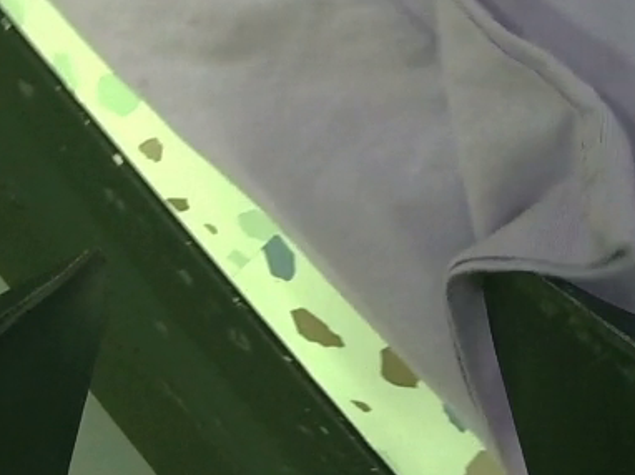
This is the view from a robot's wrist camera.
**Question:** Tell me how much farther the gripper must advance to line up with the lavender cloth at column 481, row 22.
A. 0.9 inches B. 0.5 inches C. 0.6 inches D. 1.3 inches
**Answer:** D. 1.3 inches

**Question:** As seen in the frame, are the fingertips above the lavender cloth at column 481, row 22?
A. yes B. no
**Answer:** B. no

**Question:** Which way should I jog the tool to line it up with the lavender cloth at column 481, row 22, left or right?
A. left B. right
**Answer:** B. right

